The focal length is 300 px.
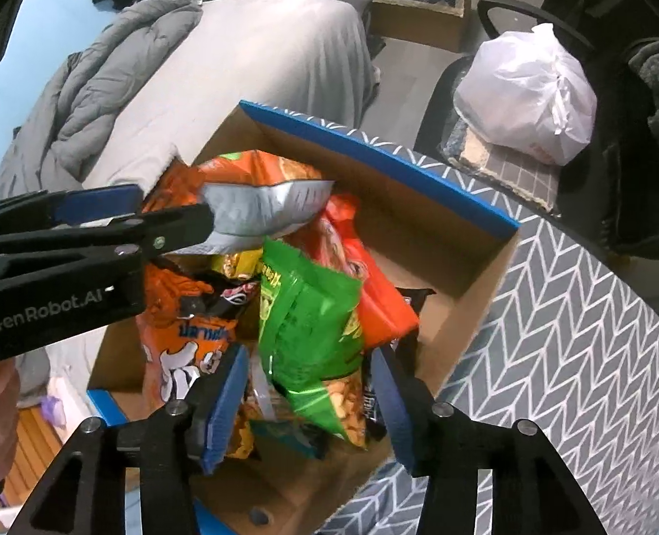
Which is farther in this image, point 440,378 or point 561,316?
point 561,316

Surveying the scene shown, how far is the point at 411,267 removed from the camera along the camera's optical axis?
10.25 inches

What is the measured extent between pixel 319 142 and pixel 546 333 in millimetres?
255

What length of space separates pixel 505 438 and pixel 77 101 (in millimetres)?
1432

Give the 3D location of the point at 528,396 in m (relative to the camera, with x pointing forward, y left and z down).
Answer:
(0.213, -0.185, 0.115)

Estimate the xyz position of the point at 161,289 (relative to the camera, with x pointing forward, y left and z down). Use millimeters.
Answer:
(163, 102, 13)

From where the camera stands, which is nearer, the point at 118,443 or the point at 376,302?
the point at 118,443

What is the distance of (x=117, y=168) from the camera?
0.79 m

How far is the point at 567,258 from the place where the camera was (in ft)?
0.74

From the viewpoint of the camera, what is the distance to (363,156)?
18.7cm

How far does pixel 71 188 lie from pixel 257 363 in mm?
1115

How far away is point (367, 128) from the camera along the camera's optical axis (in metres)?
1.08

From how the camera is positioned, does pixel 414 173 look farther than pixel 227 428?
Yes

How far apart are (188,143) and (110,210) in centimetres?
69.0

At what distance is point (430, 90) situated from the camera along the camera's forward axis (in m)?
1.06

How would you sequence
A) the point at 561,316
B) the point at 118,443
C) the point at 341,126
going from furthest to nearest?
the point at 341,126 → the point at 561,316 → the point at 118,443

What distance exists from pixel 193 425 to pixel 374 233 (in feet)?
0.76

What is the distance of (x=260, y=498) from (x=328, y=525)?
3.05 inches

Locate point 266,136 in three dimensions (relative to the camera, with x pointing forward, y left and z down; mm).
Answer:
(252, 56, -120)

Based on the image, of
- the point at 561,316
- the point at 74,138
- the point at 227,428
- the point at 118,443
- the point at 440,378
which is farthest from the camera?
the point at 74,138

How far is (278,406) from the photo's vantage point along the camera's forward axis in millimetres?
202

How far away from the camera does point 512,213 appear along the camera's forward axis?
24.7 cm

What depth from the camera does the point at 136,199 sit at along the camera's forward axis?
0.15 meters
